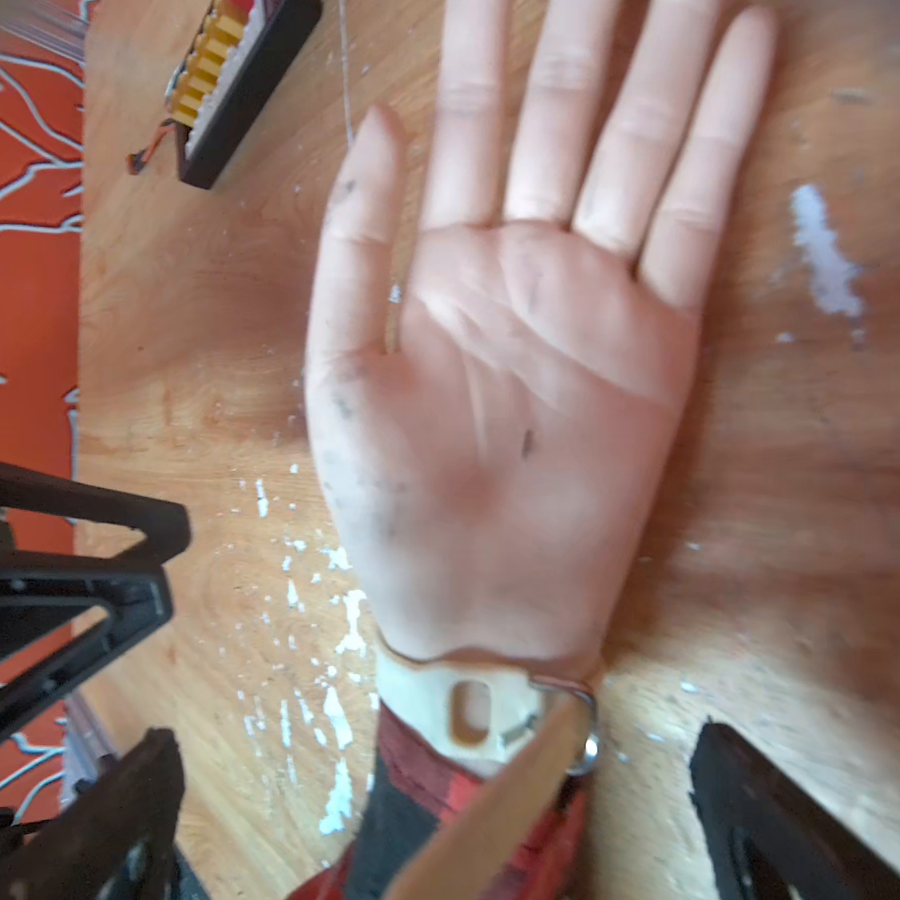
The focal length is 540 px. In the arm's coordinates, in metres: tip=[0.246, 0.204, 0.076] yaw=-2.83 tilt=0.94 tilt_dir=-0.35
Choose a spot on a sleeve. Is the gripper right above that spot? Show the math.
Sleeve: at (420, 793)
Spot straight below the gripper: (561, 702)
Error right in the image: about -0.029 m
Error up in the image: about -0.023 m
Image right, in the arm's axes = (cos(yaw), sin(yaw)) = (cos(-2.83), sin(-2.83)) = (-0.952, -0.307)
Image up, in the arm's axes = (-sin(yaw), cos(yaw)) = (0.307, -0.952)
Move = error right * image right + error up * image up = -0.029 * (-0.952, -0.307) + (-0.023) * (0.307, -0.952) = (0.021, 0.031) m
New position = tip + move = (0.246, 0.204) + (0.021, 0.031) = (0.267, 0.235) m
Length of the move = sqrt(0.021^2 + 0.031^2) = 0.037 m
Lined up (within 0.02 m)? 0.037 >= 0.02, so no
